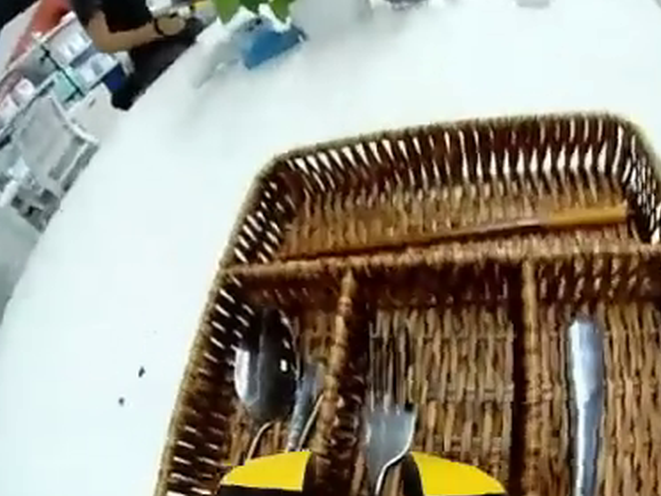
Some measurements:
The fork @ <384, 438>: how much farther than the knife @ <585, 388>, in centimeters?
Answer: 3.1 centimetres.
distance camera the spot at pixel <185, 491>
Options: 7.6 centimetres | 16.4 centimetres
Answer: 16.4 centimetres
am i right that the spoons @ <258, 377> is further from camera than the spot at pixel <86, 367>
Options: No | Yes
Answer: No
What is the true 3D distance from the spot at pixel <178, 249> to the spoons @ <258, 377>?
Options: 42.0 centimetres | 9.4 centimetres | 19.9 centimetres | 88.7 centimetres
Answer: 19.9 centimetres
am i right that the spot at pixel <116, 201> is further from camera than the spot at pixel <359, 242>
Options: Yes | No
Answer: Yes
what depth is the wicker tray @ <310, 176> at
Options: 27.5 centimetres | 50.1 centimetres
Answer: 27.5 centimetres
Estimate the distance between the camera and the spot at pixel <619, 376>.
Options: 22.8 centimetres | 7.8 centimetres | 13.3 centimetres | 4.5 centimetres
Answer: 13.3 centimetres
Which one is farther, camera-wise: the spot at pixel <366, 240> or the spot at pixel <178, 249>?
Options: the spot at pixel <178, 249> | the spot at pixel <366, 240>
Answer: the spot at pixel <178, 249>
